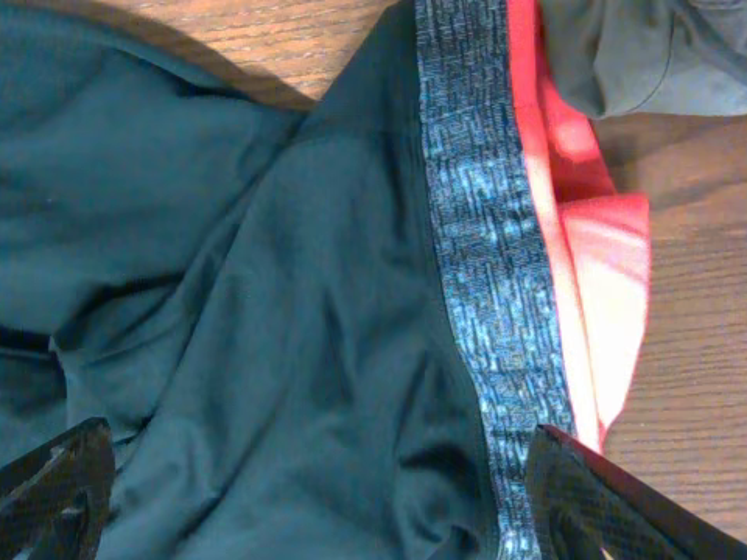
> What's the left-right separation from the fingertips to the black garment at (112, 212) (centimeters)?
left by 10.8cm
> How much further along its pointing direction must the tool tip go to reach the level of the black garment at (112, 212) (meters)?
0.177m
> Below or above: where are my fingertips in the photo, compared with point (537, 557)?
above
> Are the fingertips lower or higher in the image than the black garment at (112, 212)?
lower
